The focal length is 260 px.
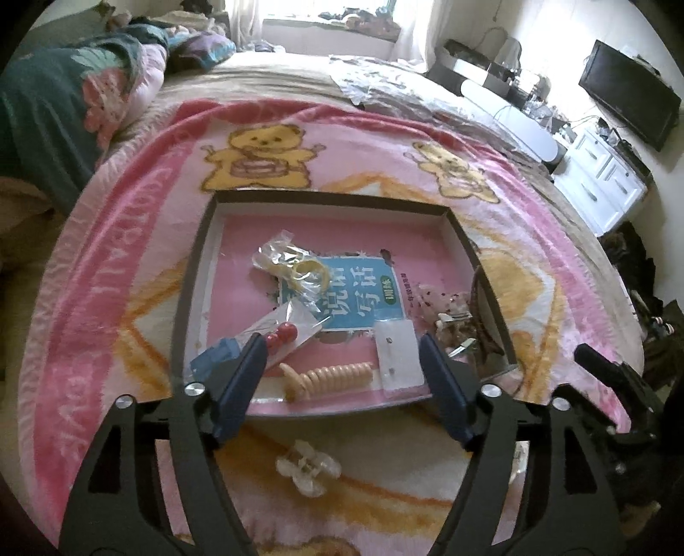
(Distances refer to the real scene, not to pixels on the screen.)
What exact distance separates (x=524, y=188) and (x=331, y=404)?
0.688 metres

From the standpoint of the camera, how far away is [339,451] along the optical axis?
172 millimetres

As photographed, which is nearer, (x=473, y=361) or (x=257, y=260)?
(x=473, y=361)

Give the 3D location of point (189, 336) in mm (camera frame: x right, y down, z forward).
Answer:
(-125, 52, 187)

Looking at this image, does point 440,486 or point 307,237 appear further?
point 307,237

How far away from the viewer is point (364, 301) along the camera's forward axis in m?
0.257

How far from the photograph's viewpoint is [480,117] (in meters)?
0.914

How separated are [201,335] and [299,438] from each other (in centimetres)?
12.1

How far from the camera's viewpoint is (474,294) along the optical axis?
0.836 feet

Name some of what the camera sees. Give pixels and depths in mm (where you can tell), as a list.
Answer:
- cream spiral hair tie (337, 372)
- shallow box (194, 274): 209 mm
- white card (395, 352): 223 mm
- blanket (106, 256)

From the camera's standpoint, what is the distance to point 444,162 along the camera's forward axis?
50.0cm

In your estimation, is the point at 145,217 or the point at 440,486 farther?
the point at 145,217

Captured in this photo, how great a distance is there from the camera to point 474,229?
38.2cm

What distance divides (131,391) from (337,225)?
11.23 inches

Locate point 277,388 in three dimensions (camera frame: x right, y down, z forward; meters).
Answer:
(-0.051, 0.093, 0.193)

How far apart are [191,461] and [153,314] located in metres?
0.216

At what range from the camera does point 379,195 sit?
373 mm

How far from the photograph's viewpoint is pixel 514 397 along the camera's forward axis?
0.224m
